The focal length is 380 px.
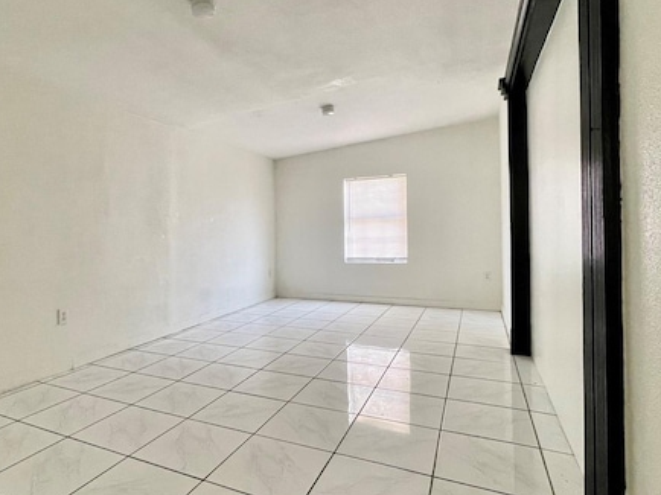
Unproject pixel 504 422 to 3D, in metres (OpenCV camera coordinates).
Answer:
(0.88, 0.92, 2.21)

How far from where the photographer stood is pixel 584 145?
1126 millimetres

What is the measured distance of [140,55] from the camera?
92.8 inches

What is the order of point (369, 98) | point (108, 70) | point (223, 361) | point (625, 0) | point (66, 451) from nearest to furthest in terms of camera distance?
1. point (625, 0)
2. point (66, 451)
3. point (108, 70)
4. point (223, 361)
5. point (369, 98)

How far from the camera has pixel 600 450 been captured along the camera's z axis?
1028mm

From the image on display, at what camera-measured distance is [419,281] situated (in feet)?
18.3

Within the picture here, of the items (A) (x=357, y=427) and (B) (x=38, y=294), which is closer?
(A) (x=357, y=427)

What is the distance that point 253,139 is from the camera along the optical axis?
192 inches

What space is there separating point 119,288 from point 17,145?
144cm

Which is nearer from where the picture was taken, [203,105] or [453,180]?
[203,105]

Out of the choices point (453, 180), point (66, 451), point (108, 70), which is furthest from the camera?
point (453, 180)

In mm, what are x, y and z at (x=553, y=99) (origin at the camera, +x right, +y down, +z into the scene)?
(1166, -801, 2246)

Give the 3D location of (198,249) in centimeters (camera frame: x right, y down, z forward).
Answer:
(-160, 2, 436)

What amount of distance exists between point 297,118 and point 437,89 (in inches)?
56.4

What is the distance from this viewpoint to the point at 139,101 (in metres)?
3.13

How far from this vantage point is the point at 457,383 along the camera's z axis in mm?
2756

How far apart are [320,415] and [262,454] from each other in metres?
0.50

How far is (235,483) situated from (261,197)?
465 centimetres

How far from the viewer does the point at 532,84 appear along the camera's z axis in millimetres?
2971

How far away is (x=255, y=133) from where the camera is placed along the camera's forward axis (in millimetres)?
4604

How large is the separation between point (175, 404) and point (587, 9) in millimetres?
2542

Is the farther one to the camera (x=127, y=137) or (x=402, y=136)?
(x=402, y=136)

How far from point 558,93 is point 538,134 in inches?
24.9
